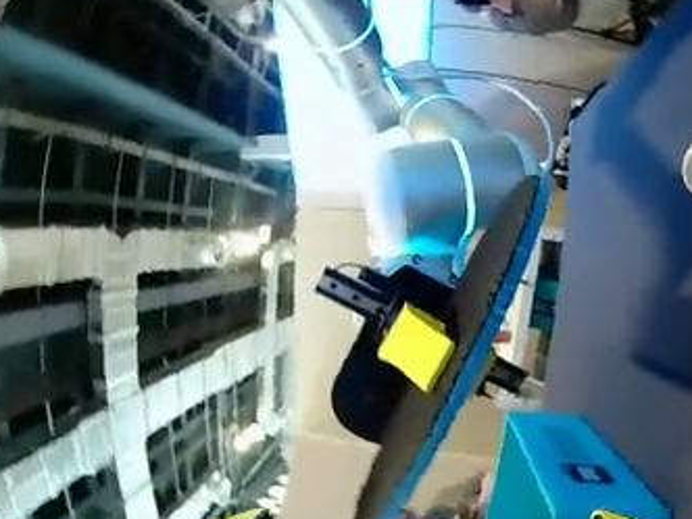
Query: Give the 3D distance separating point (299, 467) and point (301, 319). [m]
Result: ~0.96 m
Query: In terms of distance to the camera, which is greater: point (603, 453) or point (211, 38)?
Result: Point (211, 38)
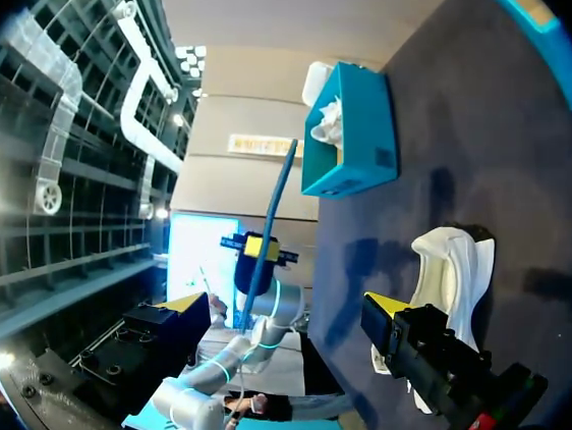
Query: Give the 3D distance separating point (186, 259) and point (160, 240). [m]
Result: ~5.00 m
Query: In terms of distance to the camera, which is greater: point (160, 240) or point (389, 317)?
Result: Point (160, 240)
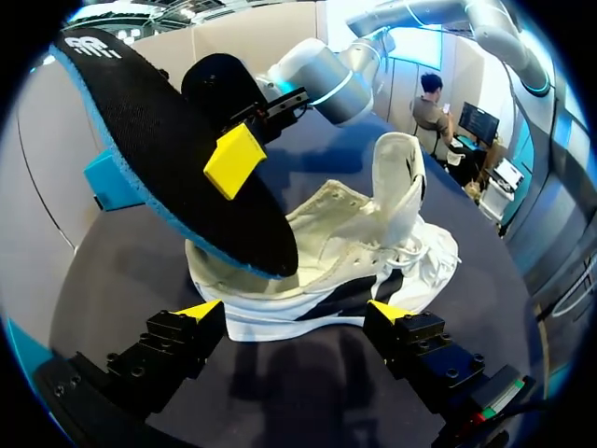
Query: Give the 3D distance separating point (176, 109) and point (304, 159). [m]
Result: ~0.38 m
Query: In terms of distance to the camera, which is greater: point (372, 154) or point (214, 267)?
Result: Point (372, 154)
